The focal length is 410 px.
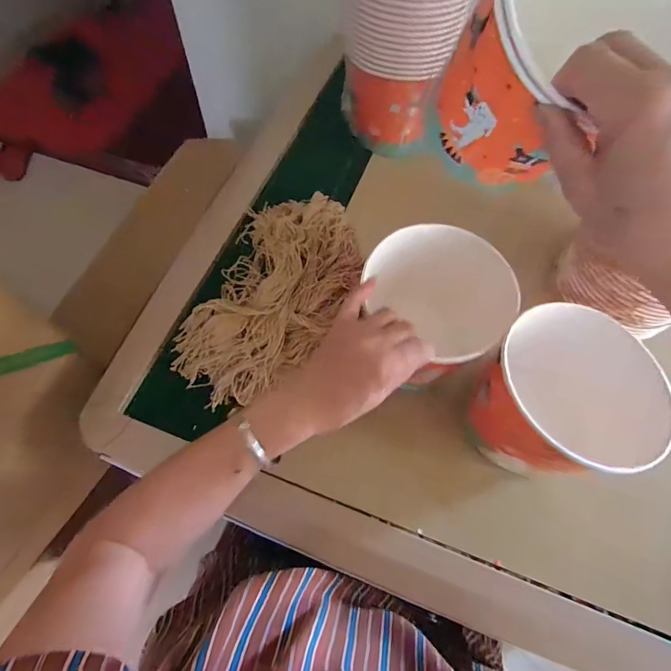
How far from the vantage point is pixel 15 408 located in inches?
19.66

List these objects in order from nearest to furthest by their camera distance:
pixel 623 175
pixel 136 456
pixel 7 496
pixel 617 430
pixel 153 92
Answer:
pixel 623 175
pixel 617 430
pixel 136 456
pixel 7 496
pixel 153 92

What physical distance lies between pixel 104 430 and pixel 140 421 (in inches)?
1.54

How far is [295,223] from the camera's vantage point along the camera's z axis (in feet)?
1.772

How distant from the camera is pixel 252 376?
48.7 cm

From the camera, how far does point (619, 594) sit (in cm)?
42.8

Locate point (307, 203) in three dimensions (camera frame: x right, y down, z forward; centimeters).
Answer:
(-3.9, -18.9, 58.4)

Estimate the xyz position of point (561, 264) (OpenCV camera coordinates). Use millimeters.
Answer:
(314, -99, 566)

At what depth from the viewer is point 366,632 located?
1.266ft

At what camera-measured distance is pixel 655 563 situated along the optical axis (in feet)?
1.341

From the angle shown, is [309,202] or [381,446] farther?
[309,202]

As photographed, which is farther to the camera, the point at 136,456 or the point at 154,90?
the point at 154,90

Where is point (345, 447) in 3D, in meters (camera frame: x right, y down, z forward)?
(0.012, 0.131, 0.478)

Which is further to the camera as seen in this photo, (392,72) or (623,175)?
(392,72)

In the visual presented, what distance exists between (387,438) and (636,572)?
0.285m

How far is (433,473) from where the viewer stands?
492 millimetres

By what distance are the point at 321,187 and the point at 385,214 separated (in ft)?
0.388

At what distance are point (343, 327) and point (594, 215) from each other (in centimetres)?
20.3

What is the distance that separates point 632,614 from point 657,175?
17.82 inches

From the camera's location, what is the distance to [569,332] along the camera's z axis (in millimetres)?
403

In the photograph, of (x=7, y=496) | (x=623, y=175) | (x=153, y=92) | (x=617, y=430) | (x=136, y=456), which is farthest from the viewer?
(x=153, y=92)

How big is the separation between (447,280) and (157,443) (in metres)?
0.397

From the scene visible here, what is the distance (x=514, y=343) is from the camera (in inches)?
16.86
